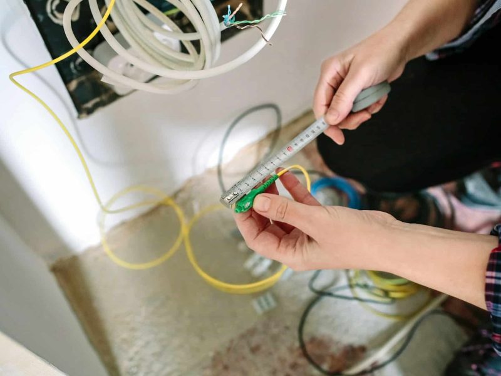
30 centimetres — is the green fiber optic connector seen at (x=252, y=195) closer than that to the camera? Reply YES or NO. NO.
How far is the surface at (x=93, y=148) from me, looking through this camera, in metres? 0.841 metres.
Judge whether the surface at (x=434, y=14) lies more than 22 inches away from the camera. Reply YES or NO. YES.
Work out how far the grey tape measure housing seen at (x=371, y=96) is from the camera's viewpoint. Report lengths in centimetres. 74.3 centimetres.
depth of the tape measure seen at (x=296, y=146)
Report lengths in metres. 0.731 metres.
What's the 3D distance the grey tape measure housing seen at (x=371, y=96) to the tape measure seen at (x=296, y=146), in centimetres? 10.8 centimetres.
